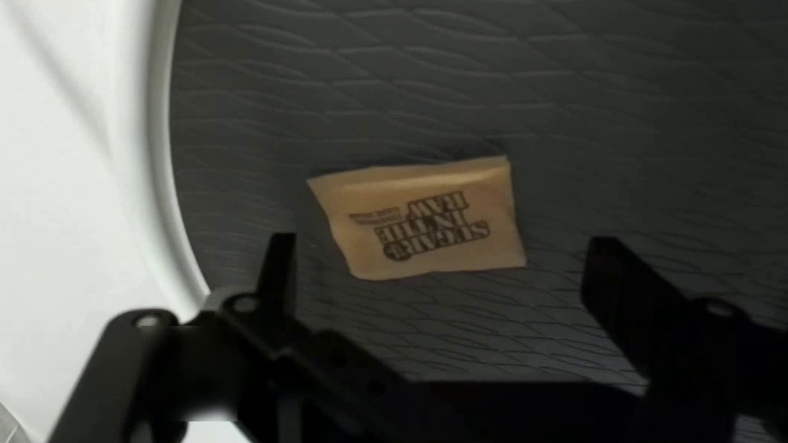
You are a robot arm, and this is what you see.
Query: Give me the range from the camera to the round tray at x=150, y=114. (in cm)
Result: 15.7 centimetres.
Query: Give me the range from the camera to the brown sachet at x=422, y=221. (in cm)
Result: 18.1 centimetres.
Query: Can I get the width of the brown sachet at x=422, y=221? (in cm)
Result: 6.2 centimetres.
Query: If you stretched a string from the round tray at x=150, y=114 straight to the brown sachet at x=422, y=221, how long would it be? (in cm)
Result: 9.1 centimetres.
